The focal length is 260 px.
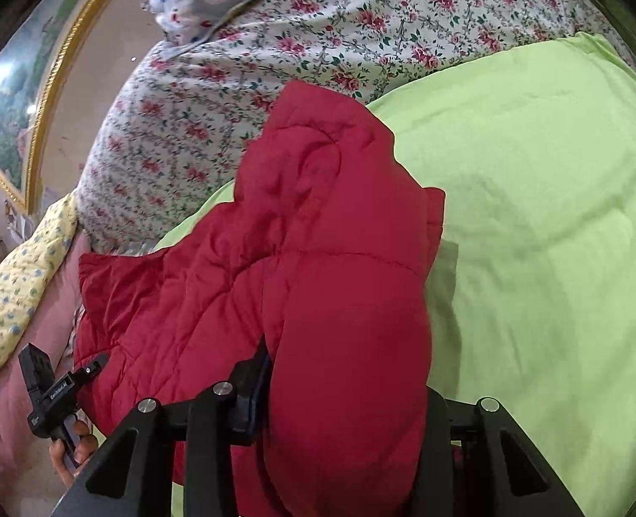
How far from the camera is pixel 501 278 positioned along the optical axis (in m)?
0.15

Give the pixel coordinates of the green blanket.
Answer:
(544, 218)

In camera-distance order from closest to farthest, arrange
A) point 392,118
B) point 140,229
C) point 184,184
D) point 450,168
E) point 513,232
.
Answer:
point 513,232 < point 450,168 < point 392,118 < point 184,184 < point 140,229

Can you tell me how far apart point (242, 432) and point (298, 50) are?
479 millimetres

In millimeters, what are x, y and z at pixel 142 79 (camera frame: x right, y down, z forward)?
(-338, -354, 329)

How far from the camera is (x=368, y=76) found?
0.36m

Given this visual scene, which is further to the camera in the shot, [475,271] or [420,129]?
[420,129]

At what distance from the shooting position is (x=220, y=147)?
1.505 feet

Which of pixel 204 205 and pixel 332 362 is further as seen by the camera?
pixel 204 205

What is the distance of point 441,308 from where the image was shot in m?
0.17

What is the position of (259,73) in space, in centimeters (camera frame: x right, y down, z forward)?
(-9.7, -31.4, 35.4)

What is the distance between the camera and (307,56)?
0.33 m

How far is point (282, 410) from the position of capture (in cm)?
7.1

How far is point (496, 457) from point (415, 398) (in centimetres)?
3.3

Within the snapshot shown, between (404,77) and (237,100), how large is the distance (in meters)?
0.29

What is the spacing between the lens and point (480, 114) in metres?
0.24

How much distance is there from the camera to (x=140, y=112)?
1.219 feet

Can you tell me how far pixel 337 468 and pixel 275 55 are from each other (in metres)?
0.48
